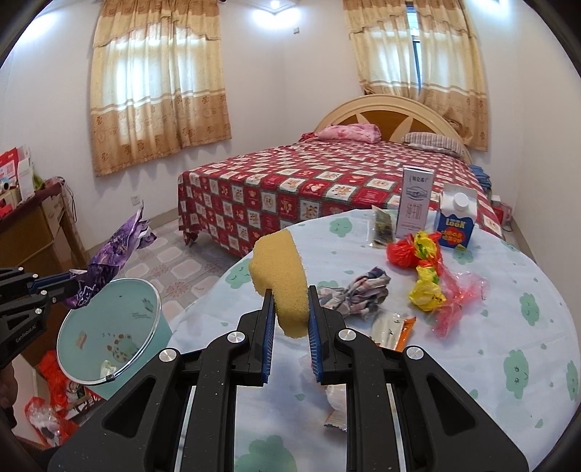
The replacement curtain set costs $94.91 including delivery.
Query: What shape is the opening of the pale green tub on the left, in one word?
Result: Round
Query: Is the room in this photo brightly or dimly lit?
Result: Brightly lit
Query: Estimate depth: the crumpled cloth at 363,291. Answer in millimeters.
Result: 227 millimetres
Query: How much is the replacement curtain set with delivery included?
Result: $94.91
Query: Tell me how far into the scene the point at 179,164 sits, measured from the camera. Answer in millimeters.
Result: 2025 millimetres
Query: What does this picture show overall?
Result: A bedroom with a bed by curtained windows, and a robot gripper holding a brownish item above a table scattered with wrappers and boxes.
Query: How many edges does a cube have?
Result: 12 edges
